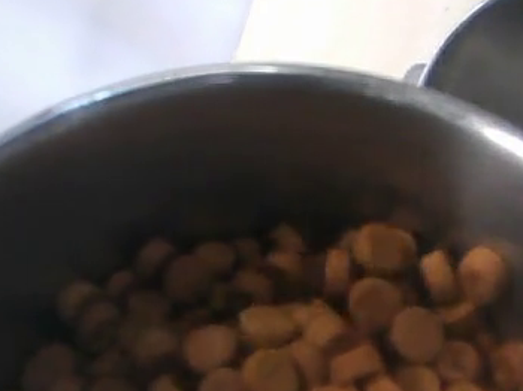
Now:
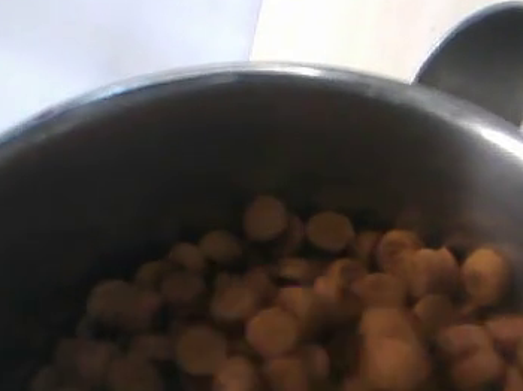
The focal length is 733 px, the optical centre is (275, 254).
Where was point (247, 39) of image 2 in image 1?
[243, 10]
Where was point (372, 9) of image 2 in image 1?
out of view
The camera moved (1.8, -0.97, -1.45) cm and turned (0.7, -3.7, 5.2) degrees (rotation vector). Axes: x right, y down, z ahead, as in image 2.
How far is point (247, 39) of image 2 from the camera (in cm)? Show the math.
Same point in image 1: (243, 10)
Lens distortion: small
Without the rotation = (243, 10) rotated by (-0.7, 3.7, -5.2) degrees = (269, 22)
Disparity in x = 269 − 247 = 22 px
Pixels from centre = 269 − 275 = -6 px
Depth = (focal length × move right − pixels from centre × move ahead) ÷ disparity = (733 × 1.8 − (-6) × (-1.45)) ÷ 22 = (1319.4 − 8.7) ÷ 22 = 1310.7 ÷ 22 = 59.6 cm
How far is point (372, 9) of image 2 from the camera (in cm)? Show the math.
Same point in image 1: out of view, so can't triangulate
Depth by eye ≈ 46.8 cm
